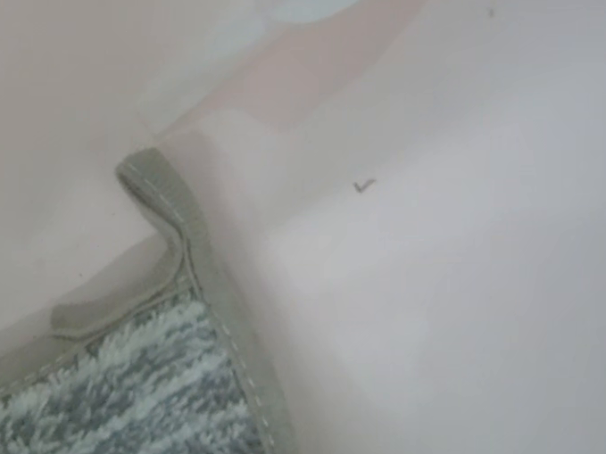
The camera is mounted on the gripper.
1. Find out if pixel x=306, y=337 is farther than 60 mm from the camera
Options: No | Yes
Yes
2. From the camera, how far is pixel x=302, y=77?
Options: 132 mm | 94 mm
132 mm
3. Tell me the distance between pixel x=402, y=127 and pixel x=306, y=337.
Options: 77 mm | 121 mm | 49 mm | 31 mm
49 mm
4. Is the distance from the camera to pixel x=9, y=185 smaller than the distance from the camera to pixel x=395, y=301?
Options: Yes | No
Yes
